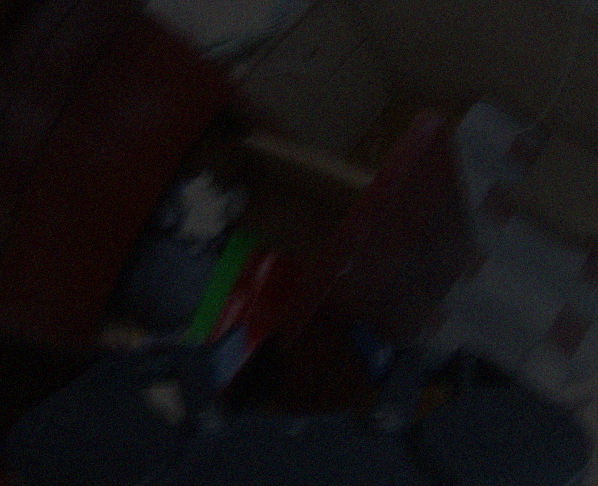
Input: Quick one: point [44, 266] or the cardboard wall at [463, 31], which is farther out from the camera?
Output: cardboard wall at [463, 31]
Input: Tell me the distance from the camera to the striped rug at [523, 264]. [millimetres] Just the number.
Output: 371
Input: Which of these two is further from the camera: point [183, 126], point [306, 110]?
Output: point [306, 110]
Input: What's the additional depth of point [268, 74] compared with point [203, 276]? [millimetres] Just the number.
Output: 178
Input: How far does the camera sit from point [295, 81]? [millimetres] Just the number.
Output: 524
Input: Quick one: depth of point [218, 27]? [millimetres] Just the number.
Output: 374
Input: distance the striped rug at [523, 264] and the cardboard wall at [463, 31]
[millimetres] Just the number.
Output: 432
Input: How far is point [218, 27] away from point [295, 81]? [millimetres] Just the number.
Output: 195
